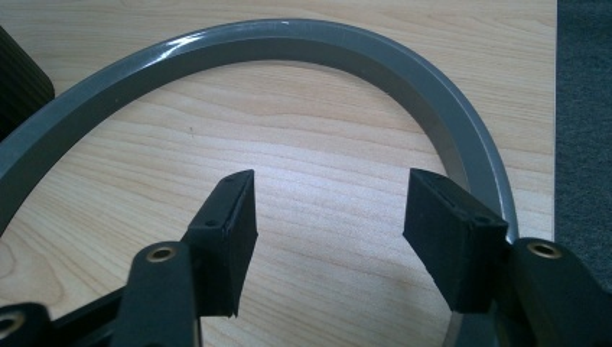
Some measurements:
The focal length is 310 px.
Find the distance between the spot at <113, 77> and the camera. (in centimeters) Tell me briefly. In camera coordinates, the spot at <113, 77> has a depth of 19.8 centimeters.
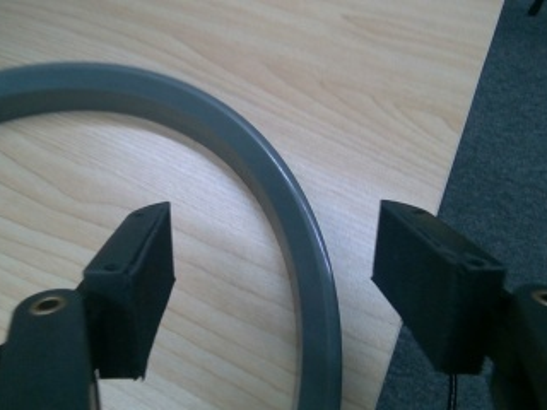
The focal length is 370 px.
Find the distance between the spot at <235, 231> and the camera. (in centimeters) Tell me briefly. In camera coordinates, the spot at <235, 231> has a depth of 15.6 centimeters.
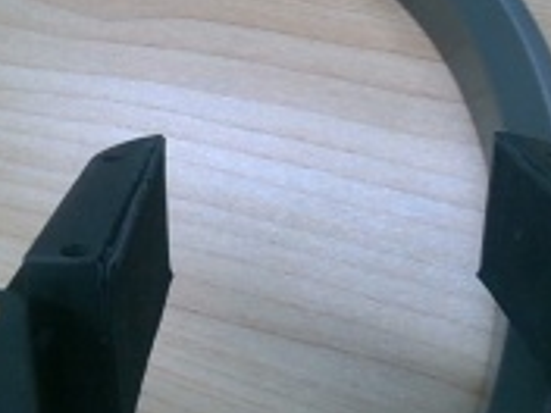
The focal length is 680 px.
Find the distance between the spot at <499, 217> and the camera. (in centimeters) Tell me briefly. In camera coordinates, the spot at <499, 217> has a depth of 9.7 centimeters.
